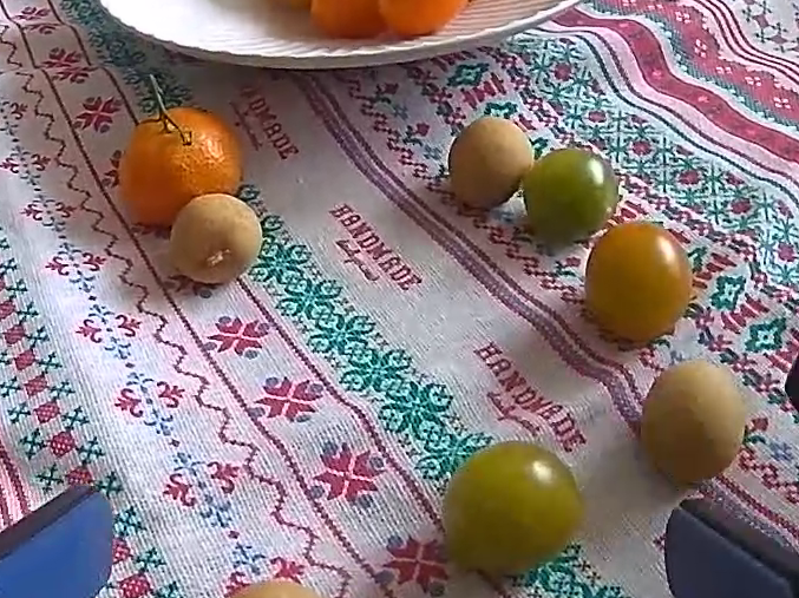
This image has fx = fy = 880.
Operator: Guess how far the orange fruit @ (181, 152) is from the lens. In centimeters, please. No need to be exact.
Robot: 25 cm
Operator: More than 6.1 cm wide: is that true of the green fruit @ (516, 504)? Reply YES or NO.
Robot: NO
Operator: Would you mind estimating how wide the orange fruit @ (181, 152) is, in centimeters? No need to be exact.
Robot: 4 cm
